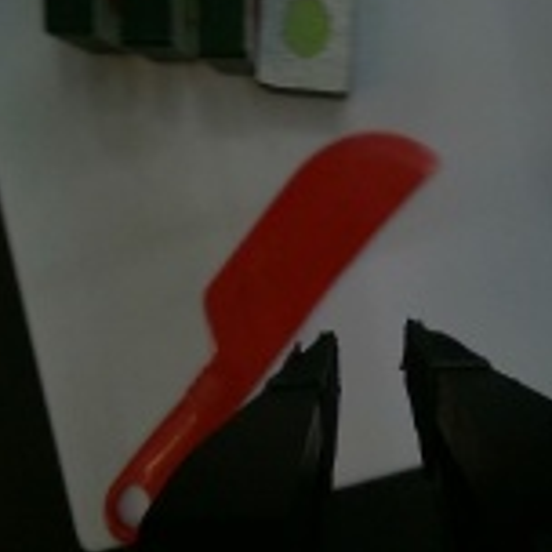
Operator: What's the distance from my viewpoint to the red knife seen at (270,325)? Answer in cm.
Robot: about 25.5cm
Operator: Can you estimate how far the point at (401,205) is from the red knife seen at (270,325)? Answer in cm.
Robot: about 7.0cm
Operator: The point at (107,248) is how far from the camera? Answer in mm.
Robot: about 268mm
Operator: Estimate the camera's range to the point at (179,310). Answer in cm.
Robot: about 26.4cm
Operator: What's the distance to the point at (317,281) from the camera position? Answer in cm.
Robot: about 24.9cm
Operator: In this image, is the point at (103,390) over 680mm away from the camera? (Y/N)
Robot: N
